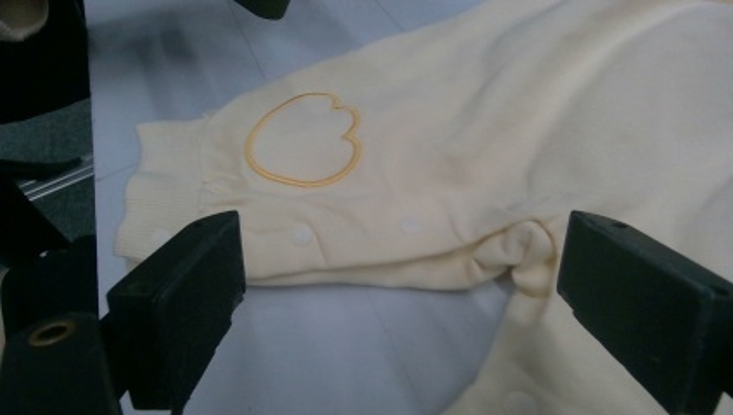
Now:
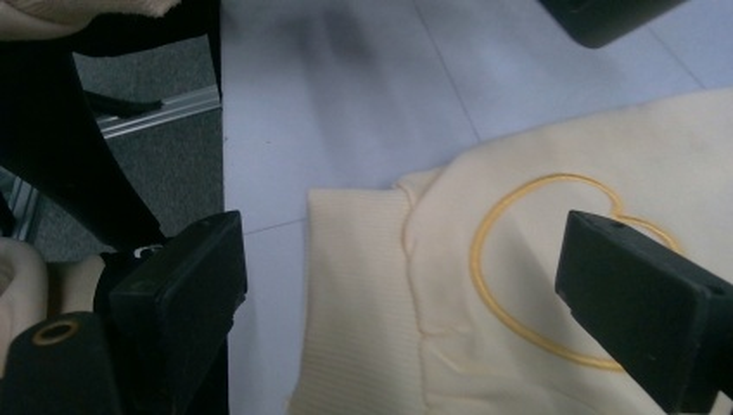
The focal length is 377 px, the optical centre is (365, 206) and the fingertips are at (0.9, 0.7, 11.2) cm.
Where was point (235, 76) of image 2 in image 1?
[99, 81]
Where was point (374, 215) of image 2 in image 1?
[180, 131]
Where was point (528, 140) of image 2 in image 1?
[275, 84]
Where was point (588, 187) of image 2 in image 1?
[320, 97]
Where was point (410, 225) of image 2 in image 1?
[202, 131]
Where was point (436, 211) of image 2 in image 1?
[219, 121]
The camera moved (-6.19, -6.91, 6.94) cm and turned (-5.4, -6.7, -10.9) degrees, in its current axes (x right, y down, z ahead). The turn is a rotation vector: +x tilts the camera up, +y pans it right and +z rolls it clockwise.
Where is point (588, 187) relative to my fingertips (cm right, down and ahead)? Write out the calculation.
In image 1: (320, 97)
Lens distortion: small
Corrected for the turn = (320, 97) rotated by (5.4, 6.7, 10.9) degrees = (389, 55)
Parallax in x = 389 - 588 = -199 px
Pixels from centre = 389 - 365 = 24 px
Depth = (focal length * move right - pixels from centre * move ahead) / parallax = (377 * (-6.19) - 24 * 6.94) / (-199) = (-2333.63 - 166.56) / (-199) = -2500.19 / (-199) = 12.6 cm
Right of the camera = (x - centre x) * depth / focal length = (588 - 365) * 12.6 / 377 = 7.5 cm
Down from the camera = (y - centre y) * depth / focal length = (187 - 206) * 12.6 / 377 = -0.6 cm
From the fingertips = (right, down, depth) - fingertips = (7.5, -0.6, 12.6) - (0.9, 0.7, 11.2) = (6.6, -1.3, 1.4) cm
Between the fingers? no
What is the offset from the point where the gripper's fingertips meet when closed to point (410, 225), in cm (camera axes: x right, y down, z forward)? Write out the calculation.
In image 1: (202, 131)
Lens distortion: small
Corrected for the turn = (202, 131) rotated by (5.4, 6.7, 10.9) degrees = (268, 72)
Parallax in y = 72 - 225 = -153 px
Pixels from centre = 72 - 206 = -134 px
Depth = (focal length * move down - pixels from centre * move ahead) / parallax = (377 * (-6.91) - (-134) * 6.94) / (-153) = (-2605.07 - (-929.96)) / (-153) = -1675.11 / (-153) = 10.9 cm
Right of the camera = (x - centre x) * depth / focal length = (410 - 365) * 10.9 / 377 = 1.3 cm
Down from the camera = (y - centre y) * depth / focal length = (225 - 206) * 10.9 / 377 = 0.5 cm
From the fingertips = (right, down, depth) - fingertips = (1.3, 0.5, 10.9) - (0.9, 0.7, 11.2) = (0.4, -0.2, -0.3) cm
Between the fingers? yes
